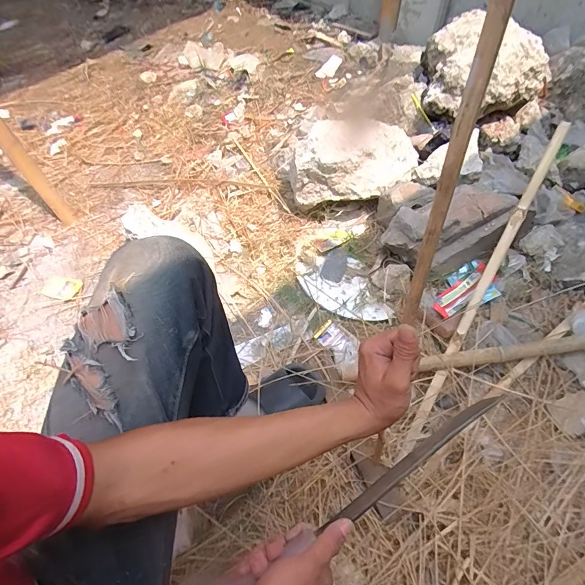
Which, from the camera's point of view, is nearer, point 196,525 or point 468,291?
point 196,525

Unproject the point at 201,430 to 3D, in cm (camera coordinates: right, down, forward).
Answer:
(-9.2, 14.0, 36.9)

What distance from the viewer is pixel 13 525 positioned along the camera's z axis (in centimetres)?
25.8

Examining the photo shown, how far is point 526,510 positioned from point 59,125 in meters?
1.778

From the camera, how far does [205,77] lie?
1501mm

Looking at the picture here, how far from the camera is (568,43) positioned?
1100 millimetres

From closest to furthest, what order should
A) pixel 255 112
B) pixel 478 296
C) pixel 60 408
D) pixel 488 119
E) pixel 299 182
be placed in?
pixel 60 408 < pixel 478 296 < pixel 299 182 < pixel 488 119 < pixel 255 112

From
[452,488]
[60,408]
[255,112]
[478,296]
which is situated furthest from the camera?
[255,112]

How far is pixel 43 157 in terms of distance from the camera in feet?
4.140

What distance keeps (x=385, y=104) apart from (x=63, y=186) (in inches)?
42.98

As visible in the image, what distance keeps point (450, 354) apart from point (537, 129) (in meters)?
0.829

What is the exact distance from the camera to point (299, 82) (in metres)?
1.456

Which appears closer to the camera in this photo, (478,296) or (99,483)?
(99,483)

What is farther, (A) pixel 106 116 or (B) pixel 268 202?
(A) pixel 106 116

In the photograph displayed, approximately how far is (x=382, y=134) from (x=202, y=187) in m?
0.578

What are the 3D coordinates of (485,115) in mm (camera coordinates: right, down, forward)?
(578, -530, 1085)

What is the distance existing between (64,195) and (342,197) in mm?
911

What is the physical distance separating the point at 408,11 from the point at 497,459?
5.231ft

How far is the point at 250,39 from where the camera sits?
5.473 feet

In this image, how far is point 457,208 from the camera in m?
0.866

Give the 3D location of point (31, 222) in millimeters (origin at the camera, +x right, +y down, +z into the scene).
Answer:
(-810, -216, 1126)

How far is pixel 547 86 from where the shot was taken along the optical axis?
3.790 ft

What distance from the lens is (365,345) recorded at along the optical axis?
0.404 metres
